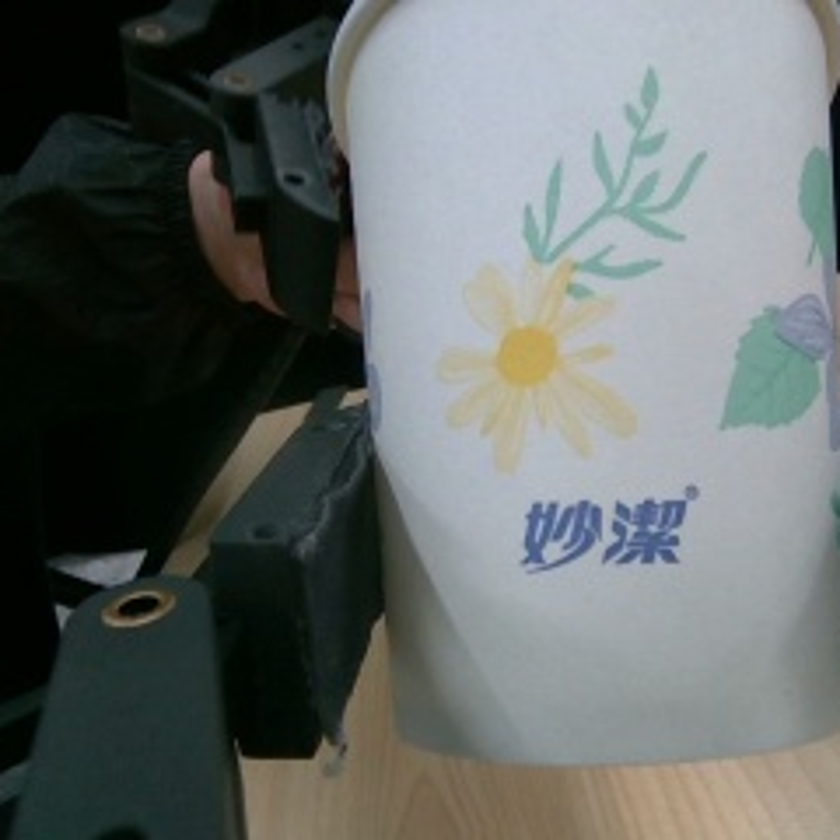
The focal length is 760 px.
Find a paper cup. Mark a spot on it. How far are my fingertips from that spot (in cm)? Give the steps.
Where the fingertips would meet: pixel (596, 477), depth ≈ 11.2 cm
Paper cup: pixel (582, 138), depth ≈ 7.0 cm
Forward = object depth - fingertip depth = 7.0 - 11.2 = -4.2 cm
Right of the fingertips ≈ -0.5 cm
Down from the fingertips ≈ -3.4 cm
Distance = √(forward² + right² + down²) = √((-4.2)² + (-0.5)² + (-3.4)²) = 5.4 cm
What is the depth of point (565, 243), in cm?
7.1
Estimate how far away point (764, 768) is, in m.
0.230
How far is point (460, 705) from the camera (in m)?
0.078
